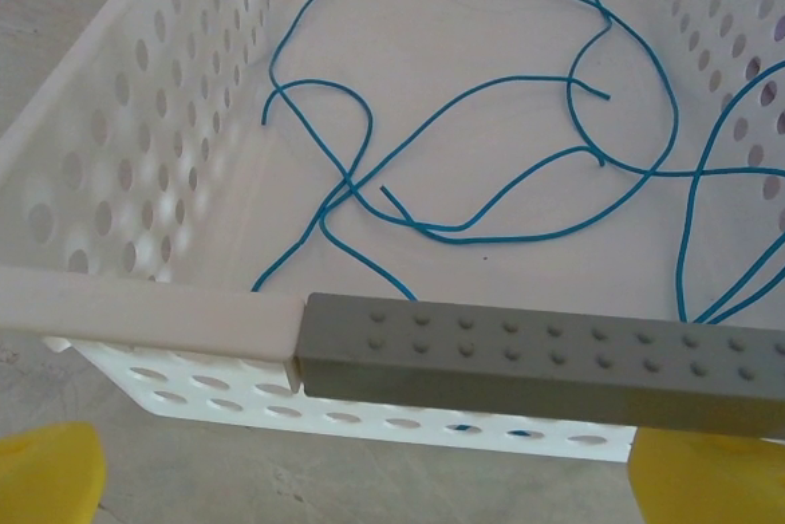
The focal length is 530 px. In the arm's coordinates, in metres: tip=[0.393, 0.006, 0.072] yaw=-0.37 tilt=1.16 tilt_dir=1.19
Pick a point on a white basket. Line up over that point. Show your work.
White basket: at (115, 156)
Spot straight below the gripper: (365, 450)
Gap right in the image ~ -0.063 m
Gap up in the image ~ 0.072 m
Image right, in the arm's axes = (cos(yaw), sin(yaw)) = (cos(-0.37), sin(-0.37)) = (0.932, -0.362)
Image up, in the arm's axes = (-sin(yaw), cos(yaw)) = (0.362, 0.932)
Move = gap right * image right + gap up * image up = -0.063 * (0.932, -0.362) + 0.072 * (0.362, 0.932) = (-0.033, 0.090) m
New position = tip + move = (0.393, 0.006) + (-0.033, 0.090) = (0.360, 0.096) m
Length of the move = sqrt((-0.033)**2 + 0.090**2) = 0.096 m
Lined up before moving (within 0.02 m)? 0.096 >= 0.02, so no
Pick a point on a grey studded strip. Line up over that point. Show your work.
Grey studded strip: at (543, 362)
Spot straight below the gripper: (365, 450)
Gap right in the image ~ 0.023 m
Gap up in the image ~ 0.000 m
Image right, in the arm's axes = (cos(yaw), sin(yaw)) = (cos(-0.37), sin(-0.37)) = (0.932, -0.362)
Image up, in the arm's axes = (-sin(yaw), cos(yaw)) = (0.362, 0.932)
Move = gap right * image right + gap up * image up = 0.023 * (0.932, -0.362) + 0.000 * (0.362, 0.932) = (0.021, -0.008) m
New position = tip + move = (0.393, 0.006) + (0.021, -0.008) = (0.414, -0.002) m
Length of the move = sqrt(0.021**2 + (-0.008)**2) = 0.022 m
Lined up before moving (within 0.02 m)? 0.022 >= 0.02, so no
